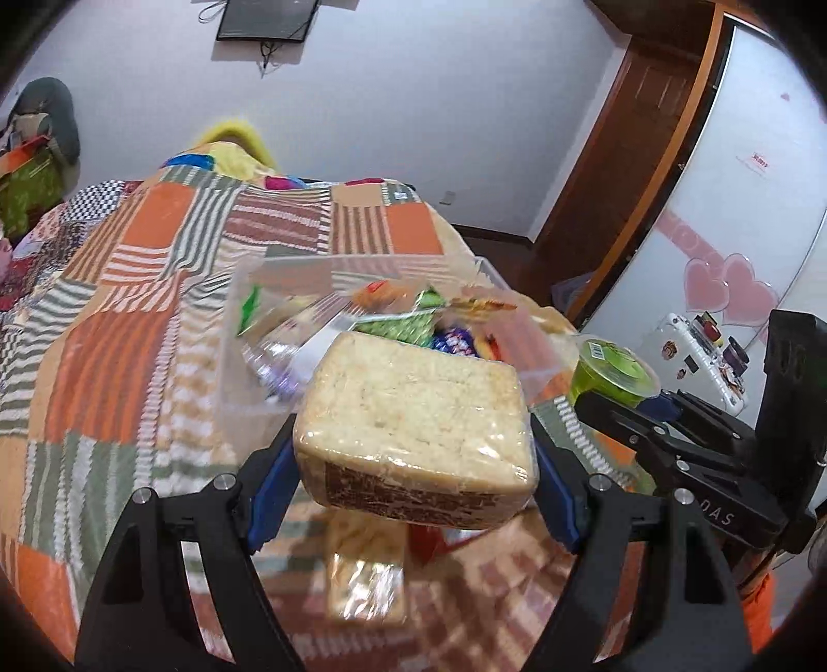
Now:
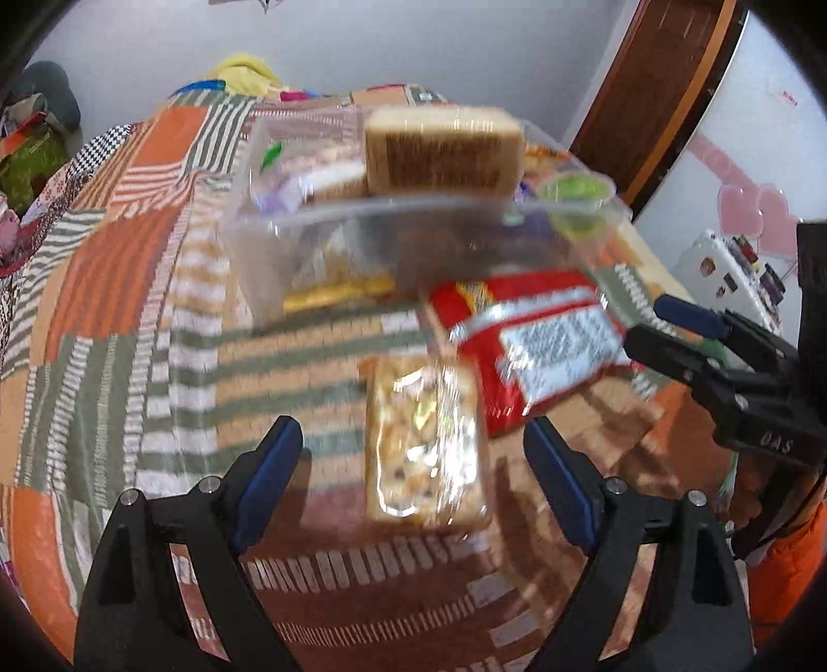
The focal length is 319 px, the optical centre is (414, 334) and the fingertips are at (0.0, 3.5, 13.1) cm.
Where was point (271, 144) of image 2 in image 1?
[249, 293]
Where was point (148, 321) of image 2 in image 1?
[145, 437]
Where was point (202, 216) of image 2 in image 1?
[189, 347]
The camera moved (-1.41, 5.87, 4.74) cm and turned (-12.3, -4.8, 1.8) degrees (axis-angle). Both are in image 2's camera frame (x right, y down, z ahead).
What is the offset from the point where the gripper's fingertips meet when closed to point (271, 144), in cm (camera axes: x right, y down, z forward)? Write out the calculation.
Same point in image 1: (249, 293)
Lens distortion: too large to triangulate
Depth ≈ 18.8 cm
Right of the camera ≈ -10.6 cm
Down from the camera ≈ -14.1 cm
Offset = (right, down, depth) − fingertips = (-10.6, -14.1, 18.8) − (0.0, 3.5, 13.1) = (-10.6, -17.6, 5.7) cm
If I closed now, would that point be between the fingertips? no
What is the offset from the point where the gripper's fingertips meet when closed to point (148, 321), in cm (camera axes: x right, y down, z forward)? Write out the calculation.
Same point in image 1: (145, 437)
Lens distortion: too large to triangulate
Depth ≈ 16.7 cm
Right of the camera ≈ -18.9 cm
Down from the camera ≈ -0.9 cm
Offset = (right, down, depth) − fingertips = (-18.9, -0.9, 16.7) − (0.0, 3.5, 13.1) = (-18.9, -4.4, 3.6) cm
If I closed now, would that point be between the fingertips? no
